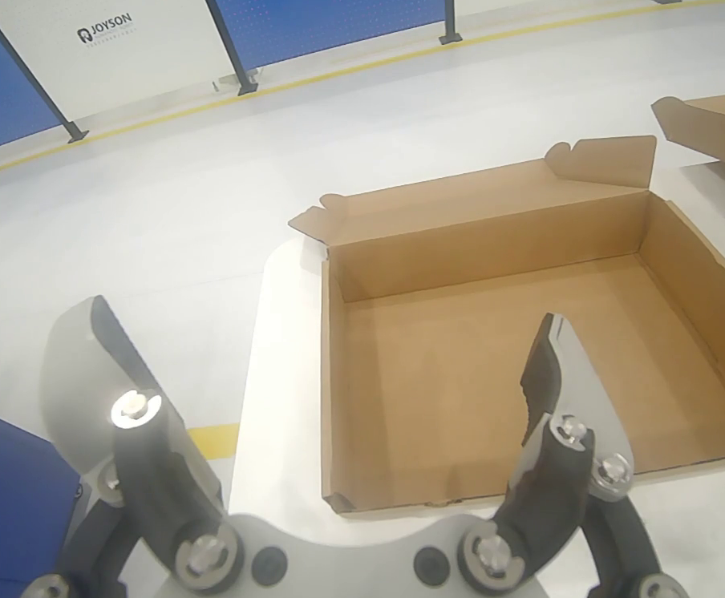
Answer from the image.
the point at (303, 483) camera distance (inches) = 12
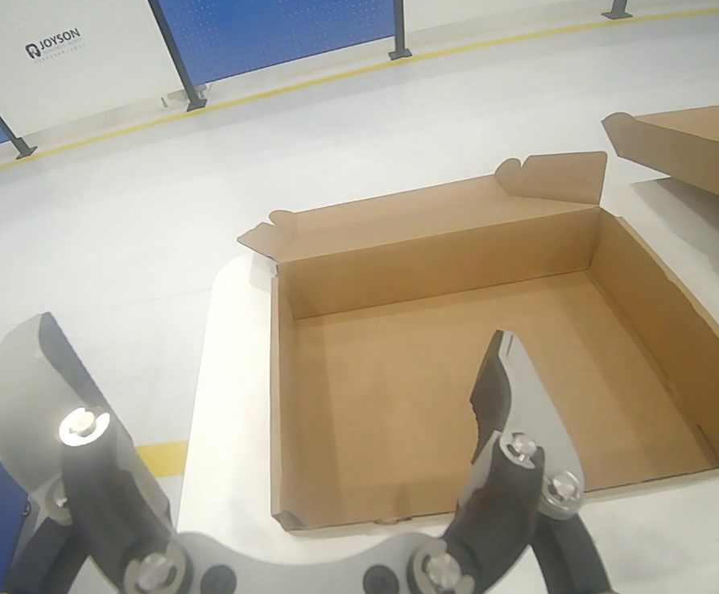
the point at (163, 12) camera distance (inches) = 97
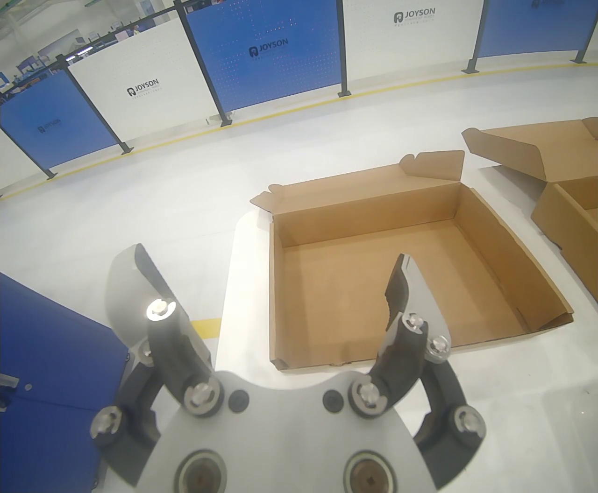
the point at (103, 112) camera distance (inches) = 112
